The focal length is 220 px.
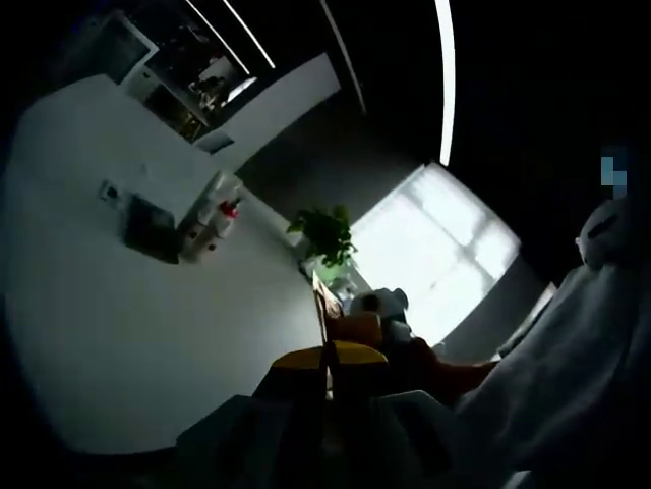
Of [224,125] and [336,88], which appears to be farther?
[336,88]

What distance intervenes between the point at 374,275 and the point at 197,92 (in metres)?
5.569

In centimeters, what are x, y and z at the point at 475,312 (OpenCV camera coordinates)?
(165.1, 76.4, 194.4)

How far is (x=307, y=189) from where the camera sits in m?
3.086

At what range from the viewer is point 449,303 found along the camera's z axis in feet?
6.877

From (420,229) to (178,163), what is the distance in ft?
8.255

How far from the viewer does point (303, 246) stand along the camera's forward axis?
1155 mm

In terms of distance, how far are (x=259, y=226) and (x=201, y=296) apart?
67.9 cm

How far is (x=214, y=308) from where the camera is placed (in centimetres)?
34.0

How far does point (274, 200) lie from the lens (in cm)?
320.0

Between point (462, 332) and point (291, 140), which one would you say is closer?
point (462, 332)

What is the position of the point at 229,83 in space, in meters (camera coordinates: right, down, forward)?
(-2.533, -4.083, 3.893)

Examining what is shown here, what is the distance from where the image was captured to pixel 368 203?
2.762 metres

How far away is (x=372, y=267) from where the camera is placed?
99.58 inches

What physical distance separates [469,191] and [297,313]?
2790mm

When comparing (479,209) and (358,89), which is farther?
(358,89)

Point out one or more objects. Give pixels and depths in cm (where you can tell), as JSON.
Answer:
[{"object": "sachet", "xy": [321, 306]}, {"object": "dark packet", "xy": [148, 226], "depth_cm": 29.7}, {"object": "bottles", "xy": [209, 212], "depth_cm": 35.3}, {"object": "plant", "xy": [326, 234], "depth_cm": 116.5}, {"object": "white table", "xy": [153, 336]}]

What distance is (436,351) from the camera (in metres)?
1.952
